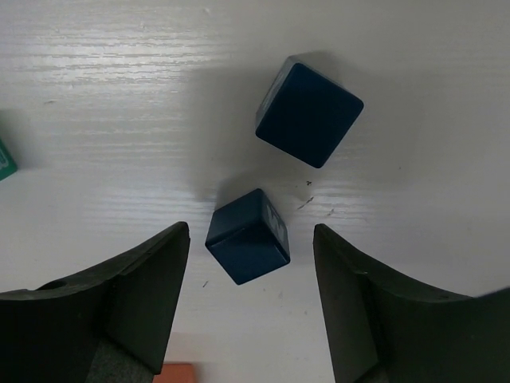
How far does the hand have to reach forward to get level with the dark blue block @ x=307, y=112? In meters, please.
0.014 meters.
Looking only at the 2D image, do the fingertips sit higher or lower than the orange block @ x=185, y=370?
Higher.
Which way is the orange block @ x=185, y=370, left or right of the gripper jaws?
Left.
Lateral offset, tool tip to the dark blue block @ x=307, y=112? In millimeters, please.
Right 22 millimeters.
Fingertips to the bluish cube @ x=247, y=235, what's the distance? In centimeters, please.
1.3 centimeters.
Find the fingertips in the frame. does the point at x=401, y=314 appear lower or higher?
Lower.
